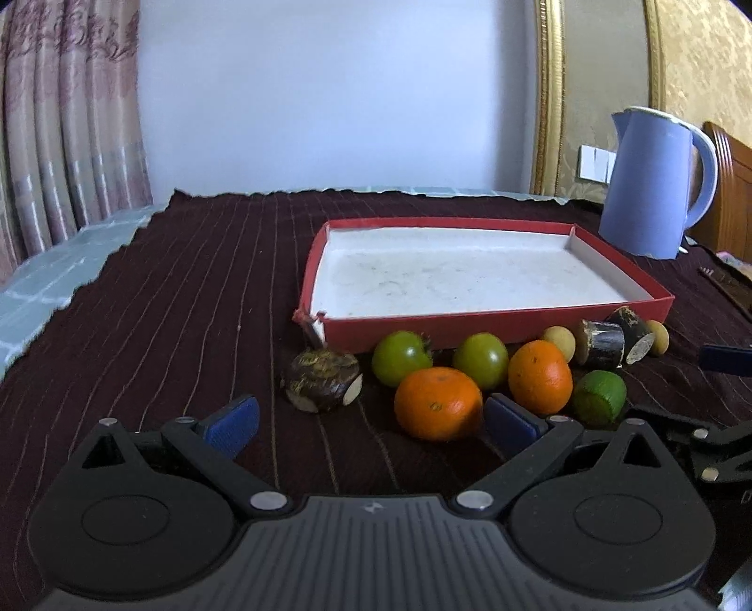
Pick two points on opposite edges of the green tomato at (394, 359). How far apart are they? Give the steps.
Real size ≈ 3.4 cm
Edge pixels: (373, 372), (424, 342)
Apparent size = √((424 - 373)² + (372 - 342)²) = 59 px
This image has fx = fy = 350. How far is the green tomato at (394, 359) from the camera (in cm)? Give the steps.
Distance = focal length · real size / apparent size = 350 · 3.4 / 59 = 20.2 cm
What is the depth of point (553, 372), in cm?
16.8
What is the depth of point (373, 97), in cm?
82.8
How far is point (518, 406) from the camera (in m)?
0.113
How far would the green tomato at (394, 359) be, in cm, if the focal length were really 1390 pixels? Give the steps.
Distance = focal length · real size / apparent size = 1390 · 3.4 / 59 = 80.1 cm
